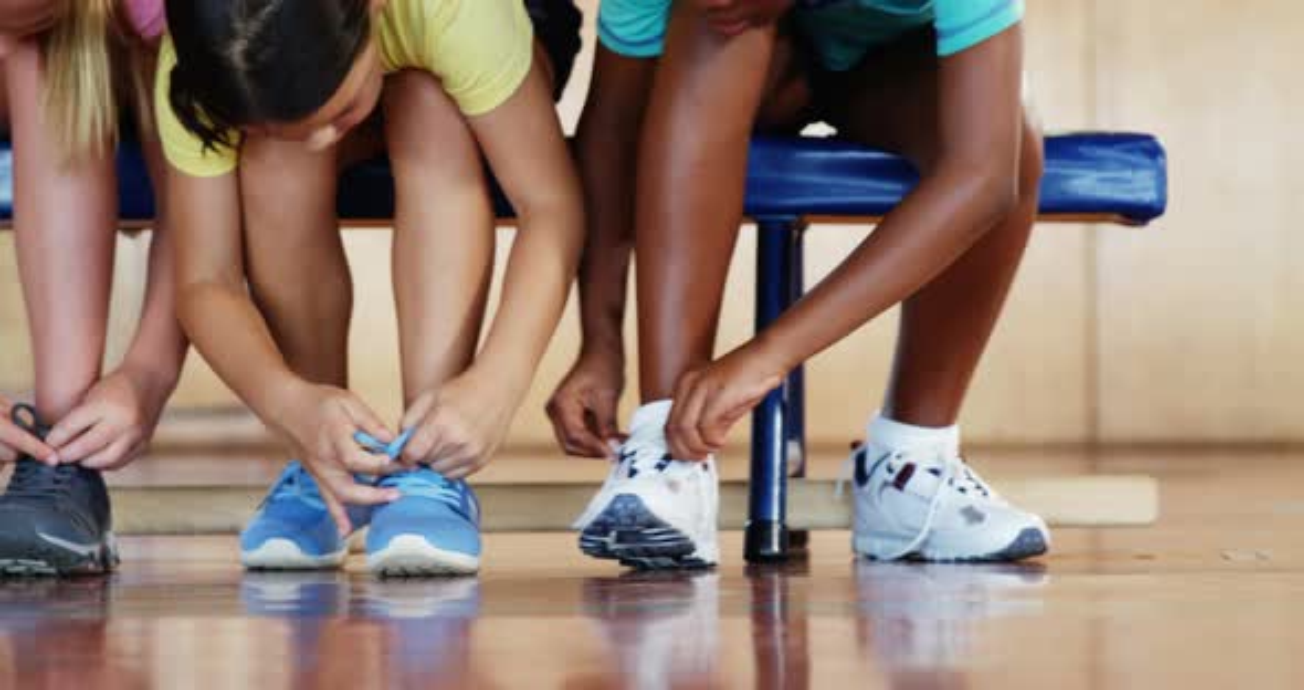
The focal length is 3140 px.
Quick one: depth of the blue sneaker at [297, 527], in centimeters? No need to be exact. 320
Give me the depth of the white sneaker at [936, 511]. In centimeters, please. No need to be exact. 328
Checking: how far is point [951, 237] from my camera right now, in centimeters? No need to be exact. 312
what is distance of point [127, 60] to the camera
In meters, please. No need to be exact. 3.29
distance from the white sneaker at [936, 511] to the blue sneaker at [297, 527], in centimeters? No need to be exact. 66
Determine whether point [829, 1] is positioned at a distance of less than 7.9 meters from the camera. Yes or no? Yes
